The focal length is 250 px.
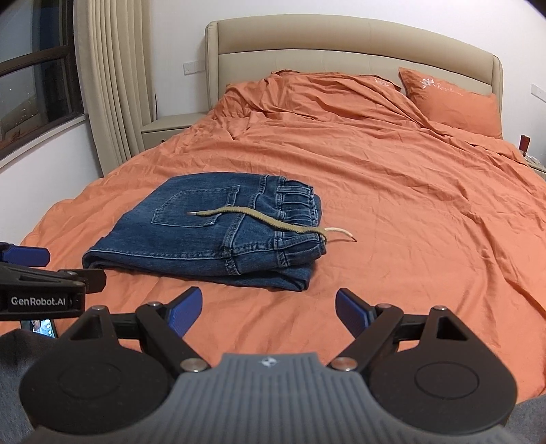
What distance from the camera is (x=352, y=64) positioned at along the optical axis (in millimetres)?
1157

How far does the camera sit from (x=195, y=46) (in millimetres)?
1320

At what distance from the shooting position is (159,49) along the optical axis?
133.5cm

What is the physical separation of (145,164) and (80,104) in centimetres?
107.0

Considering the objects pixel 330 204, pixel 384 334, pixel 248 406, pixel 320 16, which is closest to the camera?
pixel 248 406

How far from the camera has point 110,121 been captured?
3.541 ft

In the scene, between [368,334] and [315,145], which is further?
[315,145]

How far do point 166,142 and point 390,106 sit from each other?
95.3 cm

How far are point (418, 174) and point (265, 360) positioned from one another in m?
0.673

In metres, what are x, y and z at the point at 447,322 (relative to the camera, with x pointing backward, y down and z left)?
(-0.074, 0.035, -0.066)

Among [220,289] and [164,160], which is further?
[164,160]

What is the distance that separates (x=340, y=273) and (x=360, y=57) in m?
1.382

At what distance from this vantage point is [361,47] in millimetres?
1112

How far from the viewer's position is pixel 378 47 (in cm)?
108.9

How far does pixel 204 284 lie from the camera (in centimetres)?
30.7

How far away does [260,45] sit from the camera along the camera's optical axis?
1.203 m

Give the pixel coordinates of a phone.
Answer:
(42, 325)

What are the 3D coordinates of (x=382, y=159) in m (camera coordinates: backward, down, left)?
(-0.647, -0.198, -0.311)
